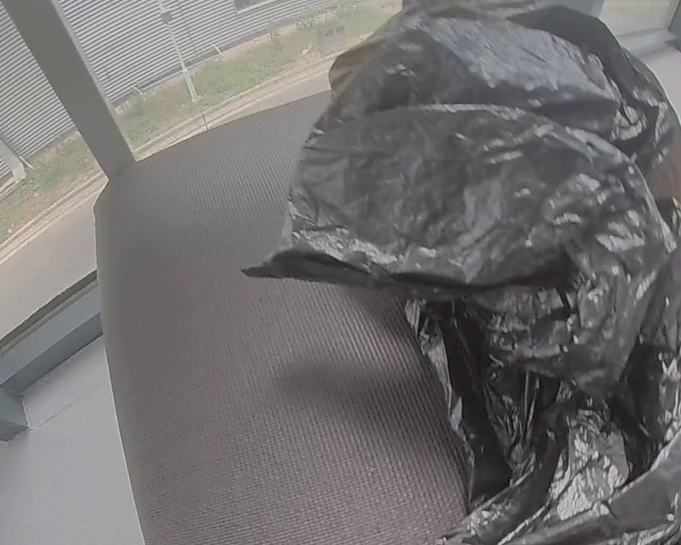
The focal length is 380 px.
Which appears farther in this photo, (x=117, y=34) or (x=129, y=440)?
(x=117, y=34)

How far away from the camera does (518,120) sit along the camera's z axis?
3.45 inches

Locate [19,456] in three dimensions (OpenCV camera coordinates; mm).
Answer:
(-595, 321, 475)

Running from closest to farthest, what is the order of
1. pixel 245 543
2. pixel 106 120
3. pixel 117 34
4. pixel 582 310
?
1. pixel 582 310
2. pixel 245 543
3. pixel 106 120
4. pixel 117 34

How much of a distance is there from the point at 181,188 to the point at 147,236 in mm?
39

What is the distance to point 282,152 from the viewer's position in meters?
0.23

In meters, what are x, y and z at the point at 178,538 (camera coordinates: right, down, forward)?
(-0.061, 0.103, 0.113)

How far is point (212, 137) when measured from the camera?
246mm

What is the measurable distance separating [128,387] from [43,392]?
63.4 centimetres

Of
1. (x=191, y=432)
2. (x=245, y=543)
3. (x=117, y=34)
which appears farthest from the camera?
(x=117, y=34)

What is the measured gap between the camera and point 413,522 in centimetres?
11.9

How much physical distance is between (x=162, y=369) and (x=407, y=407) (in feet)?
0.36

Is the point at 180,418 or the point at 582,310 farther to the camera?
the point at 180,418

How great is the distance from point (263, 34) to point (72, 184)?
0.38m

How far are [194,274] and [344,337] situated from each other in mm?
83

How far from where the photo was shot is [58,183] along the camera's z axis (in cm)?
47.7

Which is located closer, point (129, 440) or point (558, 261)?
point (558, 261)

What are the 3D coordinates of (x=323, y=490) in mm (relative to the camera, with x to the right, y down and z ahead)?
(-4, 80, 125)

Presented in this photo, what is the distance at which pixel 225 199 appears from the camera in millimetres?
209

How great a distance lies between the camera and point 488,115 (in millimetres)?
89

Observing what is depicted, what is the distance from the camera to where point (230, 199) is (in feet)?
0.68

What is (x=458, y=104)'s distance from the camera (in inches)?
3.64

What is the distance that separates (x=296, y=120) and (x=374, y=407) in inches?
7.51
